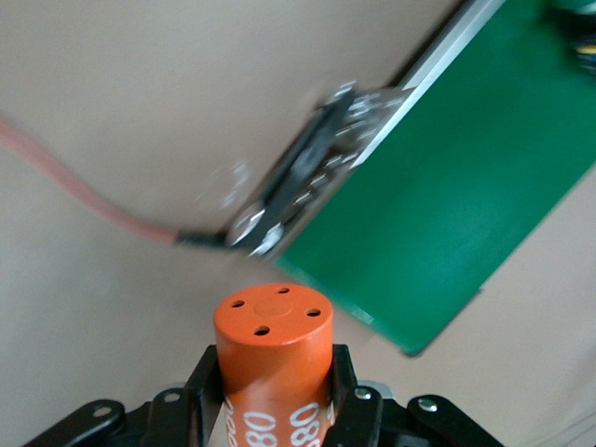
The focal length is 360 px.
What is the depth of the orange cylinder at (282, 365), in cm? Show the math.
Real span ≈ 3.9 cm
Edge pixels: (220, 365), (330, 365)
Apparent span = 330 − 220 = 110 px
Depth = focal length × real span / apparent span = 360 × 3.9 / 110 = 12.8 cm
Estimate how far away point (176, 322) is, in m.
0.293
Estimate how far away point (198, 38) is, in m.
0.228
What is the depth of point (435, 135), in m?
0.220
